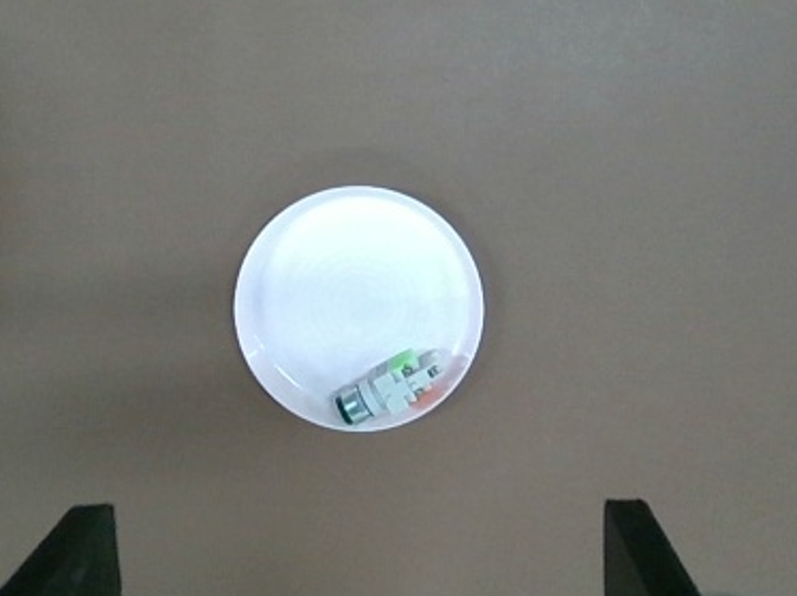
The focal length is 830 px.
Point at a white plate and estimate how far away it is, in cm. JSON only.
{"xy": [355, 278], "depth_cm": 62.2}
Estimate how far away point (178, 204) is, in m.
0.620
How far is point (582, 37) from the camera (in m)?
0.609
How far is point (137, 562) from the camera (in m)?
0.645
